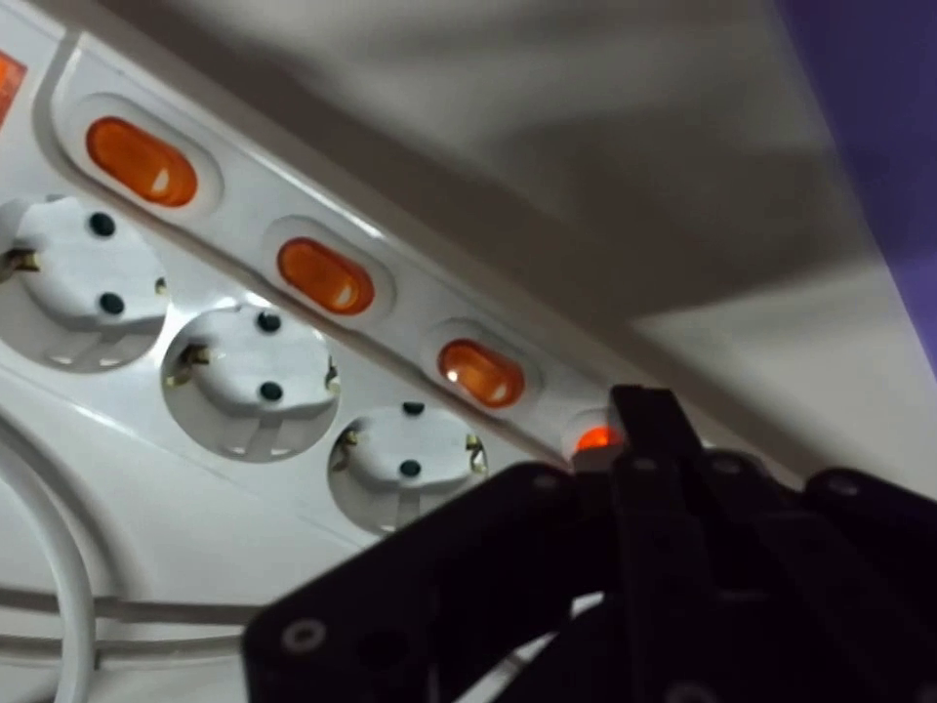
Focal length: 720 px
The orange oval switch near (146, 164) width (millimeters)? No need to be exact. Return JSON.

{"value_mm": 12}

